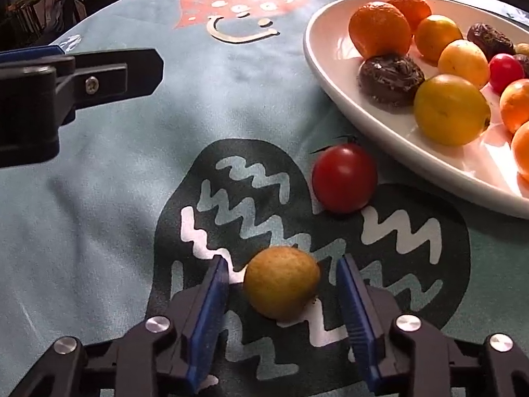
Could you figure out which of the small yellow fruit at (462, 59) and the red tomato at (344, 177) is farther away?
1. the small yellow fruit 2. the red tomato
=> 1
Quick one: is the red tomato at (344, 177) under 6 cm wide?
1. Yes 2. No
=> 1
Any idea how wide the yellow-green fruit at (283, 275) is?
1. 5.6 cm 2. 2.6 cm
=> 2
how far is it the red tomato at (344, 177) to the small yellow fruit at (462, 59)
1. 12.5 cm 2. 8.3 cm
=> 1
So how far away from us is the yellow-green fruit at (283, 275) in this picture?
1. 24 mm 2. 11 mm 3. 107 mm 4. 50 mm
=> 3
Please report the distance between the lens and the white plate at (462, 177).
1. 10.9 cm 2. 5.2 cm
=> 1
